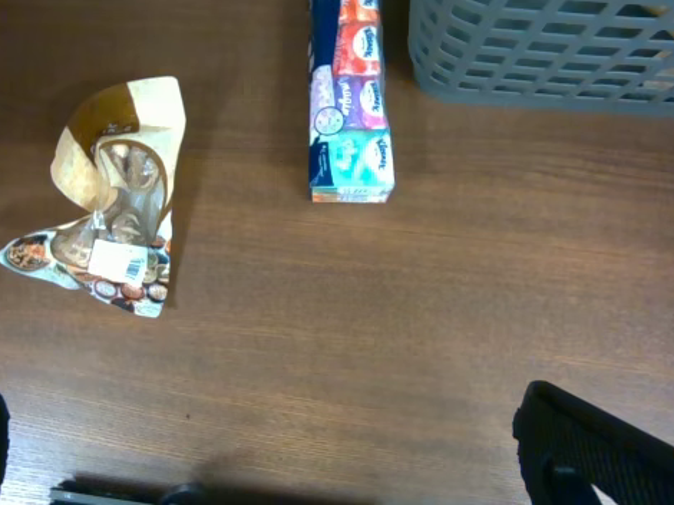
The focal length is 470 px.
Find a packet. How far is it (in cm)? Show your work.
Position in the image: (102, 254)
Edge pixels: (76, 289), (150, 79)
Apparent span = sqrt((150 - 76)^2 + (289 - 79)^2) = 223 px
Physical span: about 19.8 cm
Distance = focal length * physical span / apparent span = 470 * 19.8 / 223 = 41.7 cm
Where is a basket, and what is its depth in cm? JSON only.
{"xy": [558, 48], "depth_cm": 34.9}
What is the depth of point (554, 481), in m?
0.08
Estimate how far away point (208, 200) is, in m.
0.46
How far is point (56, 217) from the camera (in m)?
0.47
